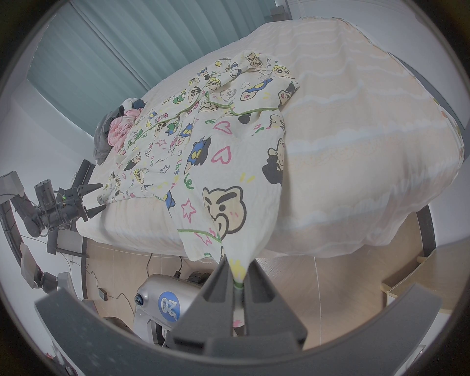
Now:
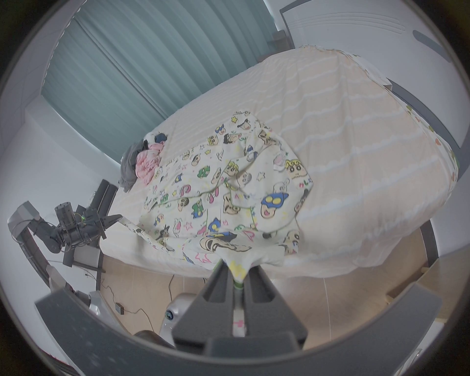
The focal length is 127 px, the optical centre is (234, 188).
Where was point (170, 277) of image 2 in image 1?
[148, 257]
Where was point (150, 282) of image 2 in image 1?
[129, 264]
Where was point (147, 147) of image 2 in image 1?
[122, 114]
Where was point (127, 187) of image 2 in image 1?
[101, 158]
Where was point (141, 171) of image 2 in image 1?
[113, 137]
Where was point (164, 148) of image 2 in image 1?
[141, 113]
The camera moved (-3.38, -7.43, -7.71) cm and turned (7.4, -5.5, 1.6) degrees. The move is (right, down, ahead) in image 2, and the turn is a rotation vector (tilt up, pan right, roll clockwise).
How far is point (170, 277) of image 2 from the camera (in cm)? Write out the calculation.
In image 1: (148, 257)
Lens distortion: too large to triangulate
Depth ~ 73.6 cm
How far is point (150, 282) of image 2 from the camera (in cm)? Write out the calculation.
In image 1: (129, 264)
Lens distortion: too large to triangulate
Depth ~ 78.6 cm
